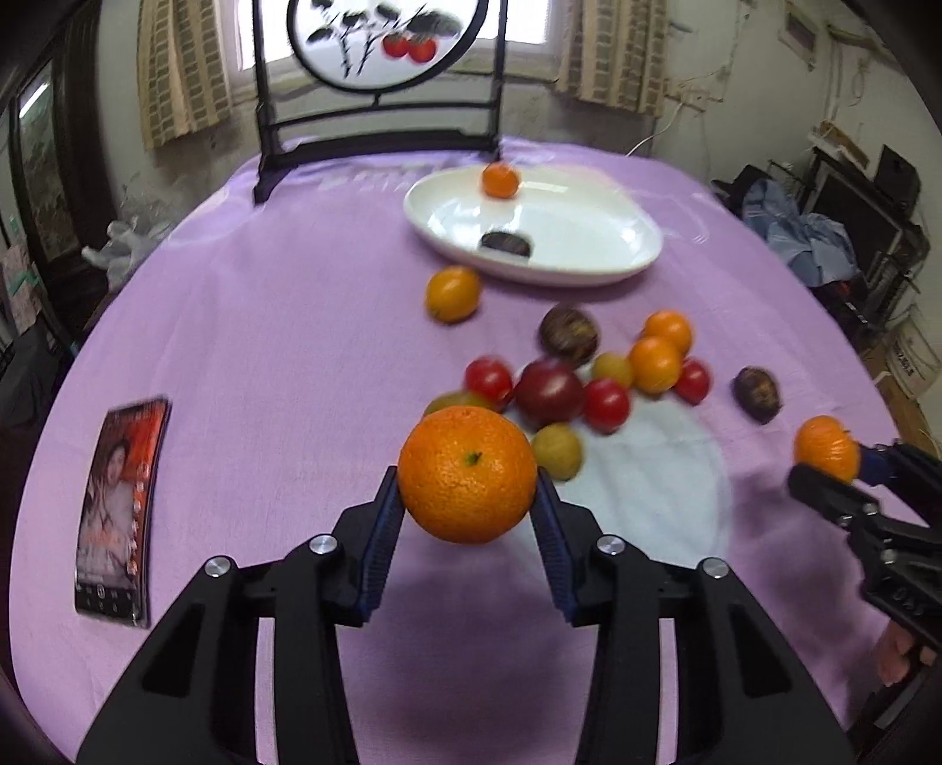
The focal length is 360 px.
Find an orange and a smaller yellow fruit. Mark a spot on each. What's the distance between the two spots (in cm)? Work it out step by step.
Orange: pixel (465, 461), depth ≈ 9.9 cm
Smaller yellow fruit: pixel (557, 447), depth ≈ 17.0 cm
Offset in the image plane ≈ 4.5 cm
Depth offset = 17.0 − 9.9 = 7.1 cm
Distance = √(offset in the image plane² + depth offset²) = √(4.5² + 7.1²) = 8.4 cm
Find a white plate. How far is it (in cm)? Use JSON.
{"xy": [587, 232], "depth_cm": 34.9}
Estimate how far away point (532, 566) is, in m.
0.152
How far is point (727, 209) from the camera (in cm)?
95.6
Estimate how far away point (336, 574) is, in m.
0.069
